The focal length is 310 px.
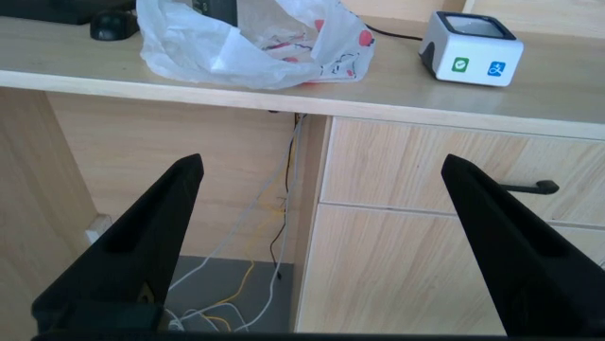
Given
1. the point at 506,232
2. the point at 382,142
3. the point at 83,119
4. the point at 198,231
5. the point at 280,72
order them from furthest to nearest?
1. the point at 198,231
2. the point at 83,119
3. the point at 382,142
4. the point at 280,72
5. the point at 506,232

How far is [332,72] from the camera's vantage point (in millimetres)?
348

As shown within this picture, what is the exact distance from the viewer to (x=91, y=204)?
1034 mm

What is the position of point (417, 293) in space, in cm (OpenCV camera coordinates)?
(20.5, 20.7, 54.3)

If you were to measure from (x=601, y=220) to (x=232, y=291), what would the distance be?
1.004m

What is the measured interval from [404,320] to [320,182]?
372 millimetres

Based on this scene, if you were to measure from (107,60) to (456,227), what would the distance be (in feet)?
1.697

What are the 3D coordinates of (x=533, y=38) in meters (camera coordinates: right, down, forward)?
(0.492, -0.292, 0.646)

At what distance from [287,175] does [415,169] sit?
0.548 metres

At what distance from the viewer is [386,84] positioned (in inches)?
14.58

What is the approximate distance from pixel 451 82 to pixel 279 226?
777 mm

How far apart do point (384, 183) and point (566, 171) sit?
231 millimetres

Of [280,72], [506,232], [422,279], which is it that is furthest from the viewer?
[422,279]

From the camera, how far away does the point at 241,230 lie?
1.103 metres

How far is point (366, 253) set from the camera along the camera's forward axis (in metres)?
0.487

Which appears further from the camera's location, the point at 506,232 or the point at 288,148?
the point at 288,148

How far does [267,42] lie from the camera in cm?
46.5

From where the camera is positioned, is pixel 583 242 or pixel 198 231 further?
pixel 198 231

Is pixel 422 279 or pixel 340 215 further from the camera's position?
pixel 422 279

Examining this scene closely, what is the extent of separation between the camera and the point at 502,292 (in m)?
0.092

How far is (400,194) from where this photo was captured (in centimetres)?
41.7

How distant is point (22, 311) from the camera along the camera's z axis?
843 mm

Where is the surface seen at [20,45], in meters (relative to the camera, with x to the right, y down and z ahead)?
(-0.352, -0.163, 0.382)
